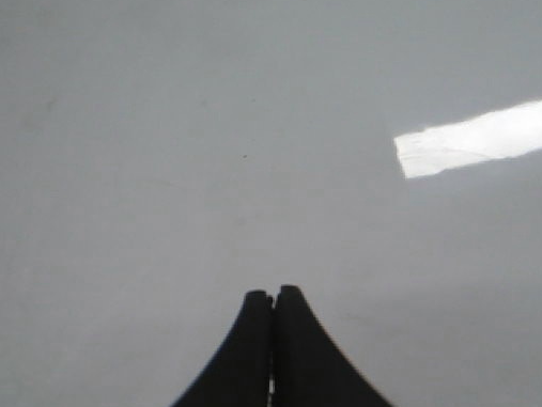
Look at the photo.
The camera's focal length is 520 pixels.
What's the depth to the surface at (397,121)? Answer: 0.239 metres
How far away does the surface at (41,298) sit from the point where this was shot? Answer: 0.318 metres
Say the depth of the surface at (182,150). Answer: 0.298 metres
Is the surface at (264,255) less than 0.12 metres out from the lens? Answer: No
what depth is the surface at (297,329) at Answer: 0.094 metres
